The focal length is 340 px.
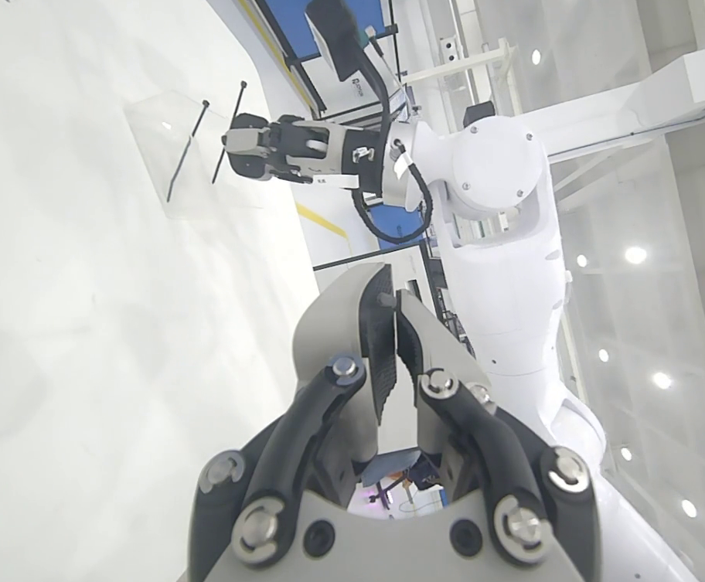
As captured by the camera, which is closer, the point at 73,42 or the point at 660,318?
the point at 73,42

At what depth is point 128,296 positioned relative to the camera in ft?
0.839

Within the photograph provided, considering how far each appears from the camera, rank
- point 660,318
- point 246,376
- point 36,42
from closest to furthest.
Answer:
point 36,42 → point 246,376 → point 660,318

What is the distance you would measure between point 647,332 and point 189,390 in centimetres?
450.1

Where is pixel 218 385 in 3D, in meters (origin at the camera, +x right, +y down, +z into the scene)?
(-0.116, 0.083, 0.326)

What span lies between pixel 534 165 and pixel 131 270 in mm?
306

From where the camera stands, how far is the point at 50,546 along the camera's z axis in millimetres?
185

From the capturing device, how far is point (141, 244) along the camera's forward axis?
0.276m

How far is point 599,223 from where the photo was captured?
3.576m

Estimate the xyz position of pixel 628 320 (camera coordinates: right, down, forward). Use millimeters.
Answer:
(3083, 321, 3521)

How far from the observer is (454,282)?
1.028 ft

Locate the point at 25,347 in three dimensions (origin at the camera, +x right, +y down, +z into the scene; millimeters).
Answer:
(-158, 27, 190)

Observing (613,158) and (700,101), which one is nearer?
(700,101)

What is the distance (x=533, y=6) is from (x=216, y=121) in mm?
4967

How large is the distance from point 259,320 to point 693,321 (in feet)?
13.724

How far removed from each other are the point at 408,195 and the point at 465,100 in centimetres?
473.6

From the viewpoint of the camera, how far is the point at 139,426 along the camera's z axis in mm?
244

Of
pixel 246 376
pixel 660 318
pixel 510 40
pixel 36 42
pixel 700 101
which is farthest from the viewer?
pixel 510 40

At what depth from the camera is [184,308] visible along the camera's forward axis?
1.007 feet

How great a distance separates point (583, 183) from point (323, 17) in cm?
452.8

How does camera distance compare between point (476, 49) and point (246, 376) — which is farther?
point (476, 49)

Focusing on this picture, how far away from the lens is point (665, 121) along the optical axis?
256.0cm

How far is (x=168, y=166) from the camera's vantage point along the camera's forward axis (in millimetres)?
321
